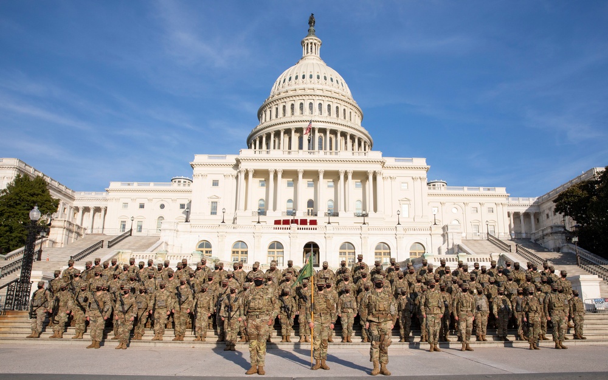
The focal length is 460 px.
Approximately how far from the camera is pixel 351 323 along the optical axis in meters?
14.8

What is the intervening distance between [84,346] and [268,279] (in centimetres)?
638

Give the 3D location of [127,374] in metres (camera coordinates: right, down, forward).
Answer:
(-3.84, 4.04, 9.99)

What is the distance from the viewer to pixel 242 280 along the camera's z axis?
56.5ft

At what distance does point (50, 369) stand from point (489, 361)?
10785 mm

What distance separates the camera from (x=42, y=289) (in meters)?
16.4

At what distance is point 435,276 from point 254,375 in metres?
8.06

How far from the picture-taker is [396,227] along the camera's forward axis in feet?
145

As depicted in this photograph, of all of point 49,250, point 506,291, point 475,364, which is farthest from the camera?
point 49,250

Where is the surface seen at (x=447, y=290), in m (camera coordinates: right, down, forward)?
(5.02, 3.52, 15.96)

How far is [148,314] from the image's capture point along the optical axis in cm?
1566

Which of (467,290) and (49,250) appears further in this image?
(49,250)

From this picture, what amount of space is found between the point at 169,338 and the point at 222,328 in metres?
1.86

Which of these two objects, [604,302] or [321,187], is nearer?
[604,302]

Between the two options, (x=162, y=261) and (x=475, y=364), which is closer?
(x=475, y=364)

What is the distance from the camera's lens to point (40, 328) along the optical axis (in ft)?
51.3

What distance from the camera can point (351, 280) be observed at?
16.9 metres

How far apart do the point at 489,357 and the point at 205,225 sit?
115 ft

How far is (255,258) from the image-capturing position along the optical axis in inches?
1679

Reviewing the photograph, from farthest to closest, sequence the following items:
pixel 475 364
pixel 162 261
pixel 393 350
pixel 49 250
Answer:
pixel 49 250
pixel 162 261
pixel 393 350
pixel 475 364

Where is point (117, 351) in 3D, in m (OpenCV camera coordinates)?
(-5.53, 4.77, 13.55)

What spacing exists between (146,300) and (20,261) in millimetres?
21966

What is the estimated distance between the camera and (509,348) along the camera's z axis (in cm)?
1484
